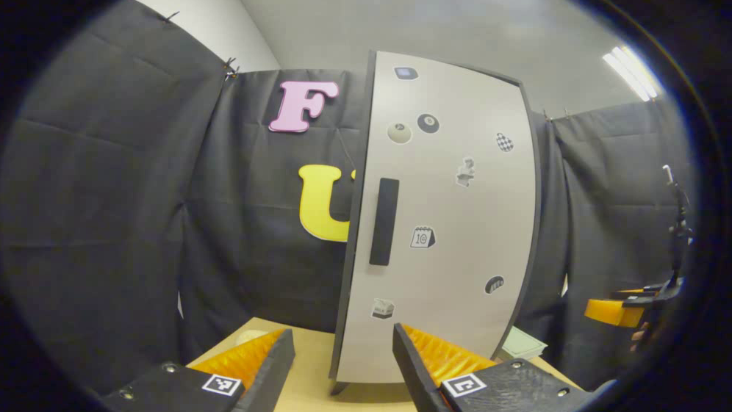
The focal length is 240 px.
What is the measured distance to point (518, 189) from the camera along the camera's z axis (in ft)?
1.290

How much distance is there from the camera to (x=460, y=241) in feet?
1.250

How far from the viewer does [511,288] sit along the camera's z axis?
0.376m

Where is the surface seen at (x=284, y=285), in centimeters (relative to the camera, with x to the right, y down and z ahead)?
(-31.2, 35.1, 82.7)

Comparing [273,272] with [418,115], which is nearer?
[418,115]

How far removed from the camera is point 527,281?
37.1 cm

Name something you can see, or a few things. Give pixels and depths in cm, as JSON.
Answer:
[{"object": "cabinet door", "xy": [440, 228], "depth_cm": 38.1}]

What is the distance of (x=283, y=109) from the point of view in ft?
3.133

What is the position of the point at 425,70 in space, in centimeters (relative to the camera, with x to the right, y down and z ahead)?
(13.3, -32.6, 41.3)

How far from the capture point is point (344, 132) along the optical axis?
946 millimetres

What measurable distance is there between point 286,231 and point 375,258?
0.576 m

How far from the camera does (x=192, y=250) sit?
2.651 ft

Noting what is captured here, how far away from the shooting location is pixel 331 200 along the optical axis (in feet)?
2.877

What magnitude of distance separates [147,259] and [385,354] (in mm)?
911

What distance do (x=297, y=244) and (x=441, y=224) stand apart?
61.4 centimetres

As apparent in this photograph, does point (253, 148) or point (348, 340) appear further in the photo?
point (253, 148)

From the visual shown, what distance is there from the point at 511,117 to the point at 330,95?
0.822m
